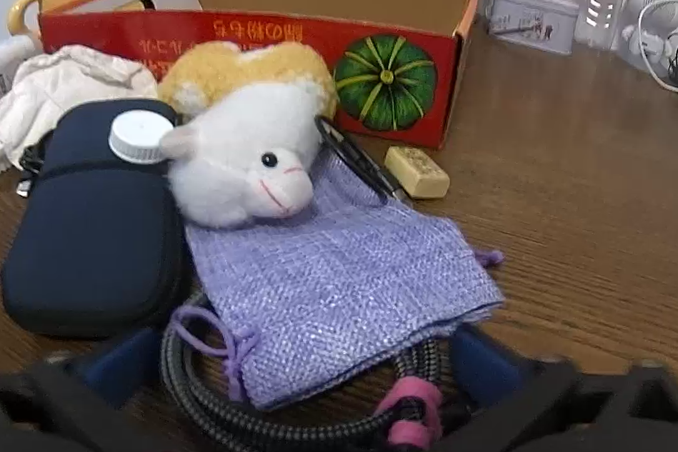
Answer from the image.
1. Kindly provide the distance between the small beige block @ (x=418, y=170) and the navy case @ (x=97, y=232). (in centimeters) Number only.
15.2
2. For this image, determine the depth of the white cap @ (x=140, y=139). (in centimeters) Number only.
19.2
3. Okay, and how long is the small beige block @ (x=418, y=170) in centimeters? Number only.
3.9
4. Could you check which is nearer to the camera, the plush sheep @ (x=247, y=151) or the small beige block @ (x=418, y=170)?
plush sheep
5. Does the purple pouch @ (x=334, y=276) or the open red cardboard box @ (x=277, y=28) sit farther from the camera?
open red cardboard box
